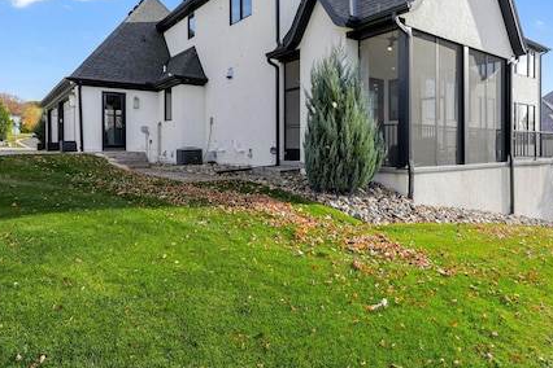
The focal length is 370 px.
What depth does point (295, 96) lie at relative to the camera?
41.7ft

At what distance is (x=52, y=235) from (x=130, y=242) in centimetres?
112

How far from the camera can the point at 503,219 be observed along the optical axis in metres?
10.1

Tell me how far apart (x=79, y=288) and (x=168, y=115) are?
14.9m

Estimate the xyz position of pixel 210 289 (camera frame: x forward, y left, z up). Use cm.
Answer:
(421, 69, -112)

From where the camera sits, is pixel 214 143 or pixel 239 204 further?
pixel 214 143

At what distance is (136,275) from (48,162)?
10.4 meters

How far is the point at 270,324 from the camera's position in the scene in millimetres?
3664

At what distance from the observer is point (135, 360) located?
3185 mm

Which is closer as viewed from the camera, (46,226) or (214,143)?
(46,226)

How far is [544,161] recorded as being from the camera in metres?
13.7

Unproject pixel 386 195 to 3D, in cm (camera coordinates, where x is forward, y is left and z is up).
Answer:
(900, -276, -26)

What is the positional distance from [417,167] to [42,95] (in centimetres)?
2854

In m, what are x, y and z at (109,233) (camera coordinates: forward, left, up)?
(5.67, 2.38, -0.69)

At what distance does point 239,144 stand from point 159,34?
36.1 ft

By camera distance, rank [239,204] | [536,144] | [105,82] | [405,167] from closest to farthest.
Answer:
1. [239,204]
2. [405,167]
3. [536,144]
4. [105,82]

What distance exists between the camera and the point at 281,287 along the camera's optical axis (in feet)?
14.2

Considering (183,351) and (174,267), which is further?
(174,267)

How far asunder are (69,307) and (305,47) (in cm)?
918

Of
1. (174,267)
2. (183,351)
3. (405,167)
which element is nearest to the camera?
(183,351)

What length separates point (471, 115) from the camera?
12.0m

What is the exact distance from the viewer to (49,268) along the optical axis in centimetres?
454

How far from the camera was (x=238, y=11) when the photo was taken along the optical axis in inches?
567
